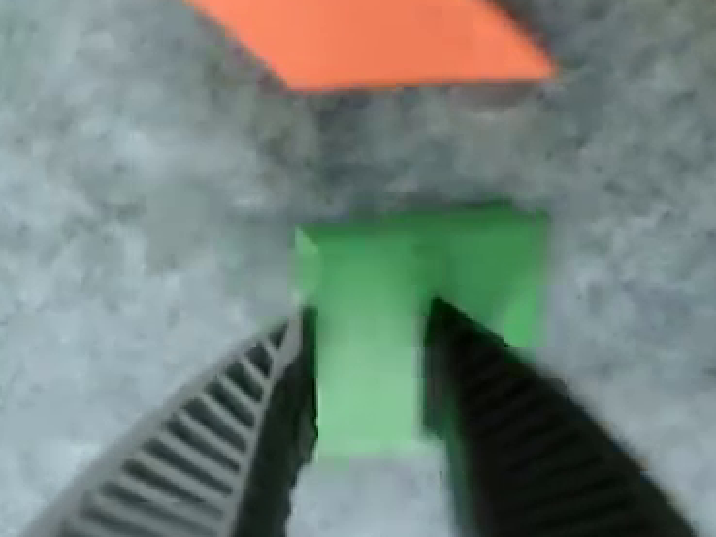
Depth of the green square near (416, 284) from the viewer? Looks like 0.124 metres.
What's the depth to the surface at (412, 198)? Close to 0.131 metres.
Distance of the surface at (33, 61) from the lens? About 0.130 metres from the camera.
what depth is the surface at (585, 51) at Looks like 0.118 metres.
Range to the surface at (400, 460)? 0.150 metres from the camera.
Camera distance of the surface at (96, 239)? 0.140 metres or so.
